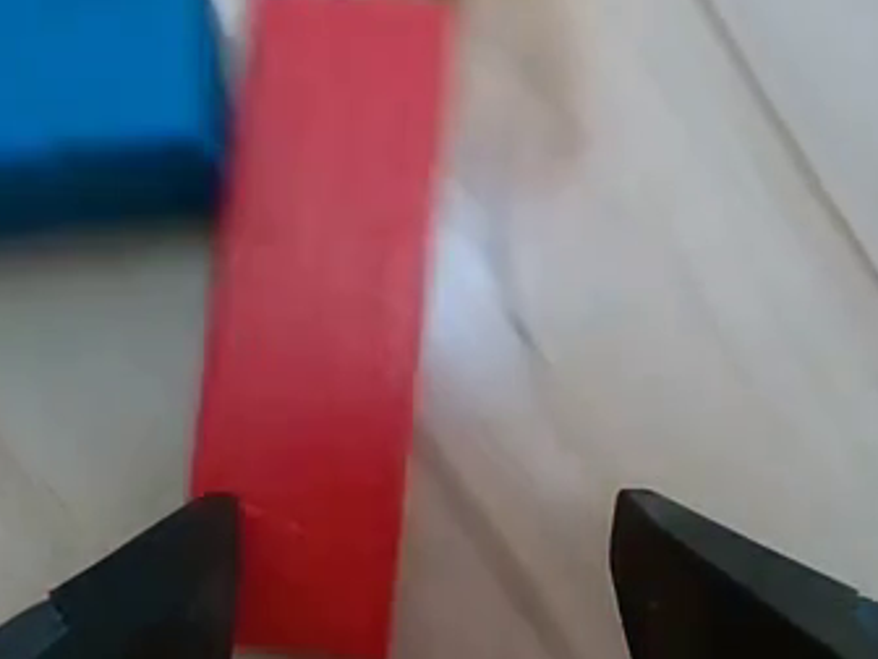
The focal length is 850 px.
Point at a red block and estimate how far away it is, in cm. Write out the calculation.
Position in the image: (320, 275)
Edge pixels: (212, 311), (418, 333)
Size in the image = sqrt((418 - 212)^2 + (333 - 311)^2) = 207 px
True size: about 2.7 cm
Distance from the camera = focal length * true size / size in the image = 850 * 2.7 / 207 = 11.1 cm
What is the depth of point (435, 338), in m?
0.127
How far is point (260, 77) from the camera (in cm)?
11.2
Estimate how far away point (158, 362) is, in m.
0.129
